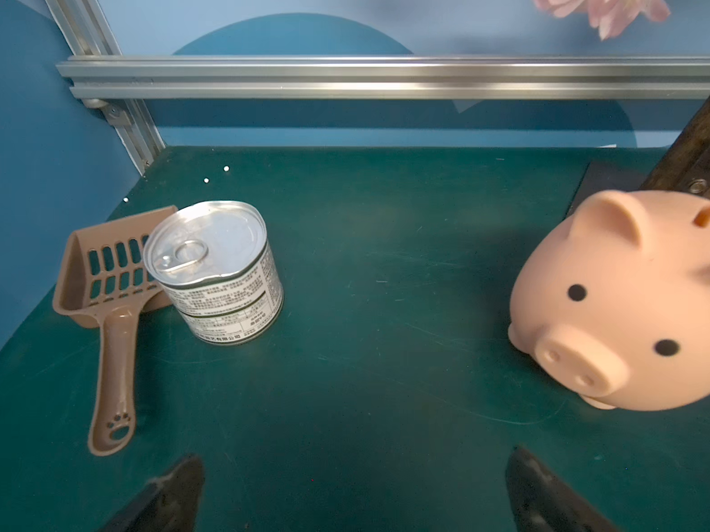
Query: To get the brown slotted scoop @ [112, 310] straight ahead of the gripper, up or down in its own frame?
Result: Down.
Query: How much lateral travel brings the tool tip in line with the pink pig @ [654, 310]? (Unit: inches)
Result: Right by 4.8 inches.
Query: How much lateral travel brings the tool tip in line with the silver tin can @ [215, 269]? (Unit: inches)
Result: Left by 3.1 inches.
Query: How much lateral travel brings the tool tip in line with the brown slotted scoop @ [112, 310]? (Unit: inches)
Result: Left by 6.3 inches.
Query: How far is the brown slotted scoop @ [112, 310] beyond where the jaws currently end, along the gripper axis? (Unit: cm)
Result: 10.5 centimeters.
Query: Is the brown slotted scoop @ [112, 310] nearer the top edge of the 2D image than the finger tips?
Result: Yes.
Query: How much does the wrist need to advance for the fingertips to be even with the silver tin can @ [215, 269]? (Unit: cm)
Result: 9.2 centimeters.
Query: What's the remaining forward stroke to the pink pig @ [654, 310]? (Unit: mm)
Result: 40 millimeters.
